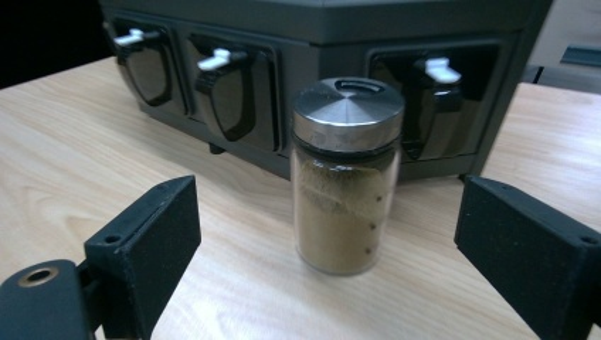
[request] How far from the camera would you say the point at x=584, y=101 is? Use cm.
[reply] 32.1 centimetres
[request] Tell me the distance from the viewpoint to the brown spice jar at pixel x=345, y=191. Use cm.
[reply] 14.0 centimetres
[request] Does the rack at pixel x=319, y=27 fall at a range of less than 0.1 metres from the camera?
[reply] No
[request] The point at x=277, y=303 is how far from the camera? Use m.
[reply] 0.161 metres
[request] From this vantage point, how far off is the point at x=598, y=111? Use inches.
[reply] 12.0 inches
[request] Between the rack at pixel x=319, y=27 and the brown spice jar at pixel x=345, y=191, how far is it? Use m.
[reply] 0.082 metres
